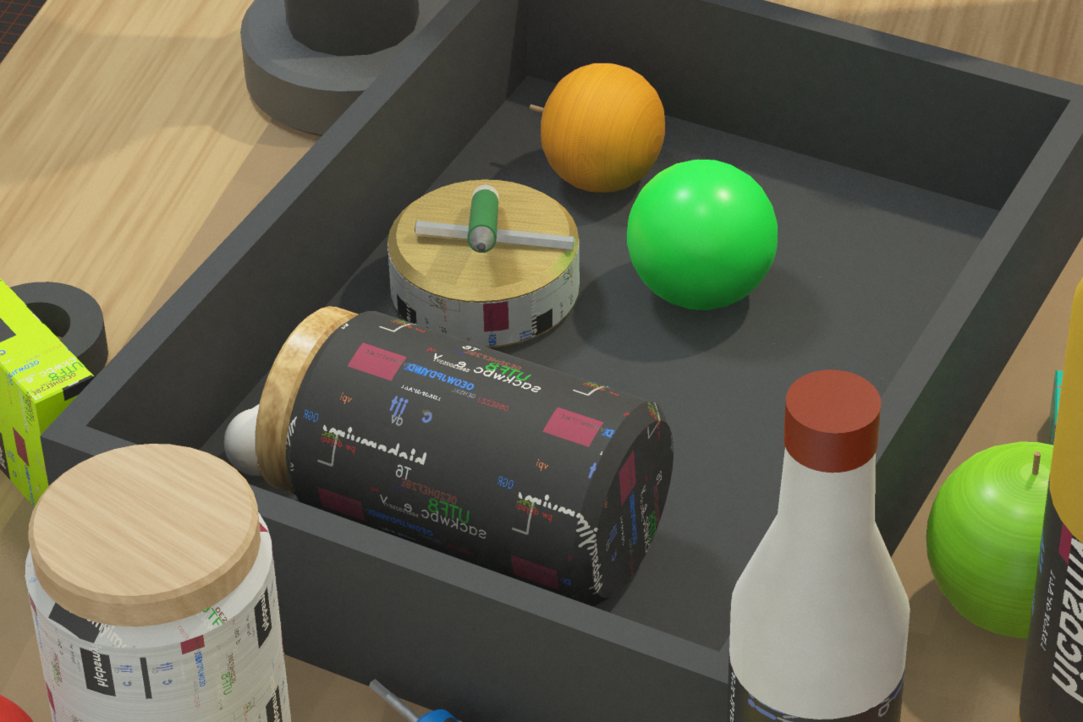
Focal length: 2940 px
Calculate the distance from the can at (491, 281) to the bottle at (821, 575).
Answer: Estimated: 36 centimeters.
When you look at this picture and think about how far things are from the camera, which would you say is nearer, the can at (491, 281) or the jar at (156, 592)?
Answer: The closer one is the jar.
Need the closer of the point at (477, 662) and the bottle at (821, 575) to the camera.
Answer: Going with the bottle at (821, 575).
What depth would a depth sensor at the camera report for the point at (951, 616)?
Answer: It's about 118 centimeters away.
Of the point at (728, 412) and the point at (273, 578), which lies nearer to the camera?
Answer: The point at (273, 578) is closer to the camera.
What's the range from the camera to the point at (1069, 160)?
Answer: It's roughly 128 centimeters from the lens.
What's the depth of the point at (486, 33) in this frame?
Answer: I'd say 139 centimeters.
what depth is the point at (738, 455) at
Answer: About 124 centimeters.
